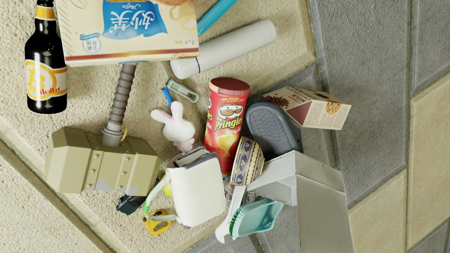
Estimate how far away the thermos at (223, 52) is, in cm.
65.2
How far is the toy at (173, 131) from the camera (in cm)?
68.6
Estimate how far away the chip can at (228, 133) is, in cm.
72.1
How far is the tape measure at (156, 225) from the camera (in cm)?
79.5
